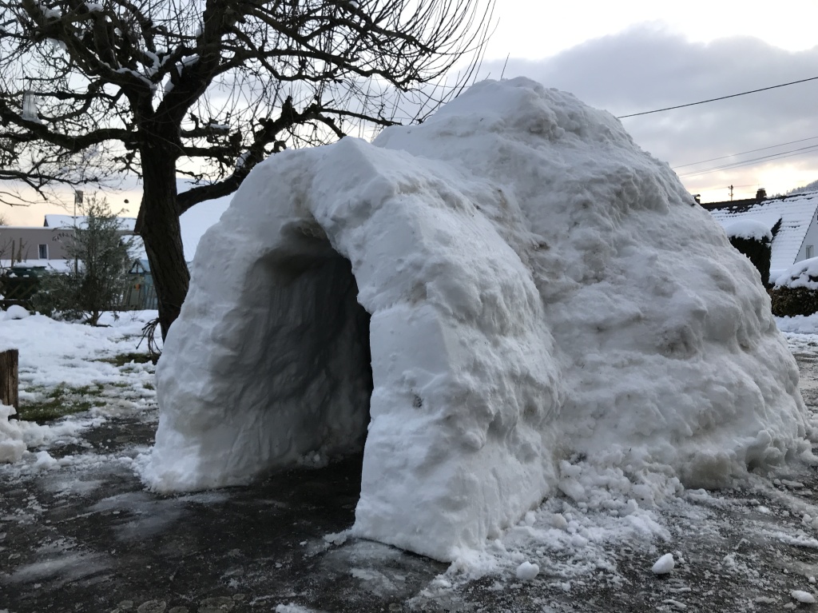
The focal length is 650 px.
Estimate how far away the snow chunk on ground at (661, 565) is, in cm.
251.2
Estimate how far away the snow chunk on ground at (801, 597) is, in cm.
230.9
